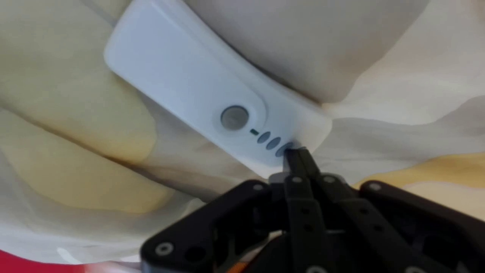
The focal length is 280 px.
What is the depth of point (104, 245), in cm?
16.2
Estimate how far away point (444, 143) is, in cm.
18.8
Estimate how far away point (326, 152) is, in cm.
19.4
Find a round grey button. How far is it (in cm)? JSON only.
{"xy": [234, 118], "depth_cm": 14.8}
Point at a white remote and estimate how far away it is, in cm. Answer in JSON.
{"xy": [182, 72], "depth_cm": 13.2}
